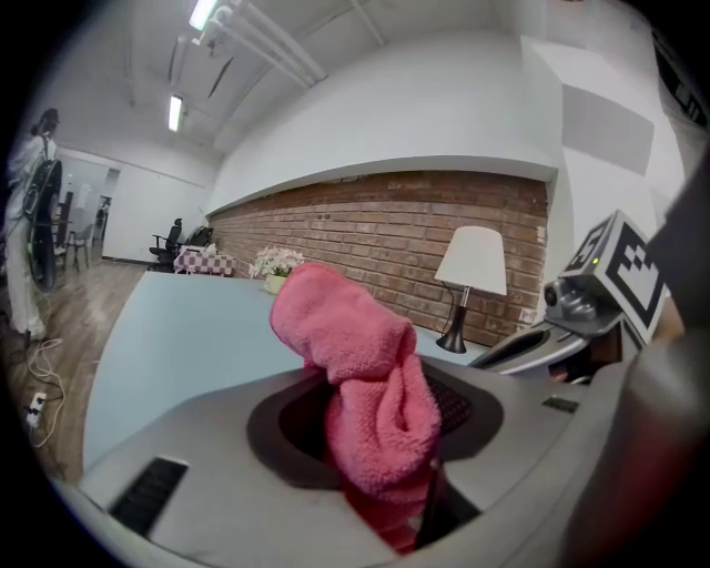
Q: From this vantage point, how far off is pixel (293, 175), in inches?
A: It's 36 inches away.
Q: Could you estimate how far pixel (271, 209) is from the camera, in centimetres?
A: I'd estimate 127 centimetres.
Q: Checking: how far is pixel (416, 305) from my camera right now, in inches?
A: Roughly 25 inches.
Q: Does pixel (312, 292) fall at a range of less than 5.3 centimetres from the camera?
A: No.
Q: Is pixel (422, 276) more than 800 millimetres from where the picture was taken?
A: No.
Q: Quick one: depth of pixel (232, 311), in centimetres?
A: 36 centimetres.
